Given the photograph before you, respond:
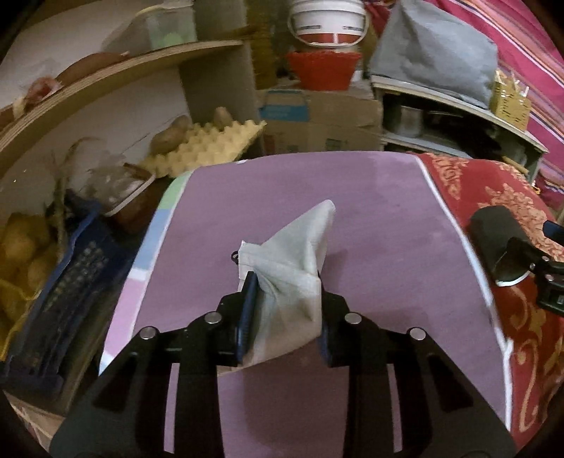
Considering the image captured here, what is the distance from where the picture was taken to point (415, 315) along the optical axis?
0.451 feet

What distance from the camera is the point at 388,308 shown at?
147 millimetres

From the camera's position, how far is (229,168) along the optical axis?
0.304 metres

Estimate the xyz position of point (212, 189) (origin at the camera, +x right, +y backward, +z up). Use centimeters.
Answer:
(-9.2, -27.6, 4.7)

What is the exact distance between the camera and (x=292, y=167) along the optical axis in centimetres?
28.3

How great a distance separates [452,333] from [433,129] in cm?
91.2

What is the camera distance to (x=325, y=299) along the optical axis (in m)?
0.087

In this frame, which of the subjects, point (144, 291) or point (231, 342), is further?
point (144, 291)

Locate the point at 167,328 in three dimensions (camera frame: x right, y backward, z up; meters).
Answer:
(-0.098, -0.152, -0.088)

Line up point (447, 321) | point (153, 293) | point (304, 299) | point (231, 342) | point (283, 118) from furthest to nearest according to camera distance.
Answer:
point (283, 118), point (153, 293), point (447, 321), point (304, 299), point (231, 342)

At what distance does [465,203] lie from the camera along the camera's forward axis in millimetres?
209

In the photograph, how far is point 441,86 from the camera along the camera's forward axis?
48.4 centimetres

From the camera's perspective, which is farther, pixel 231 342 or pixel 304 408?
pixel 304 408

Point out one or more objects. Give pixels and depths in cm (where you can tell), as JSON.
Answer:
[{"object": "egg tray", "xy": [208, 144], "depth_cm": 51.2}, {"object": "purple cloth", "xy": [370, 218], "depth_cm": 21.2}, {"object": "dark blue crate", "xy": [60, 292]}, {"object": "cardboard box", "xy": [317, 120], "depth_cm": 55.3}, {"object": "crumpled white tissue", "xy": [293, 268], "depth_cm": 9.5}]

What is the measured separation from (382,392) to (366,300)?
0.407 feet

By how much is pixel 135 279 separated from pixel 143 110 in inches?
20.69

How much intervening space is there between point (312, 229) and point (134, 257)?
33.5cm

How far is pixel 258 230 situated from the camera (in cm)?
21.8
